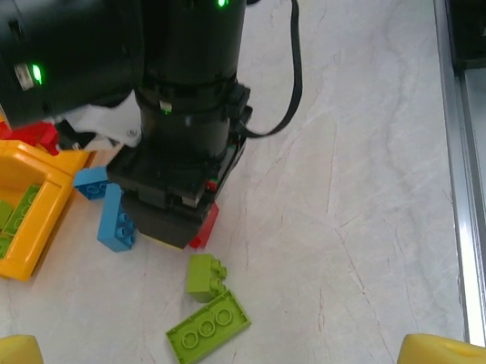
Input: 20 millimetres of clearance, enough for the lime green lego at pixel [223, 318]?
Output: Nope.
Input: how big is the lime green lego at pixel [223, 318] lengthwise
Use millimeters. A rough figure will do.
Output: 64
